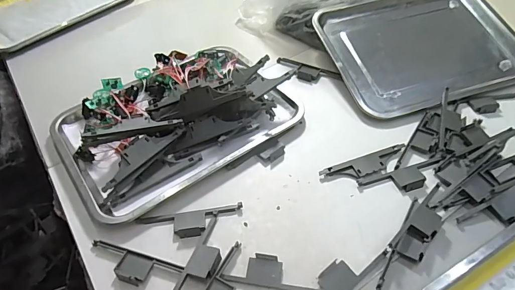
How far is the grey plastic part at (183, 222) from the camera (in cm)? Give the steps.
Edge pixels: (137, 222), (243, 205)
True size ≈ 13.9 cm
Apparent size = √((243 − 137)² + (222 − 205)²) = 107 px
Focal length ≈ 360 px
Distance = focal length × true size / apparent size = 360 × 13.9 / 107 = 46.8 cm
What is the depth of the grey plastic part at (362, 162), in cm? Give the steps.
Edge pixels: (319, 175), (405, 146)
True size ≈ 13.0 cm
Apparent size = √((405 − 319)² + (175 − 146)²) = 91 px
Distance = focal length × true size / apparent size = 360 × 13.0 / 91 = 51.4 cm
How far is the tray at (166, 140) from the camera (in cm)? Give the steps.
Edge pixels: (78, 192), (296, 70)
True size ≈ 39.4 cm
Apparent size = √((296 − 78)² + (192 − 70)²) = 250 px
Distance = focal length × true size / apparent size = 360 × 39.4 / 250 = 56.7 cm
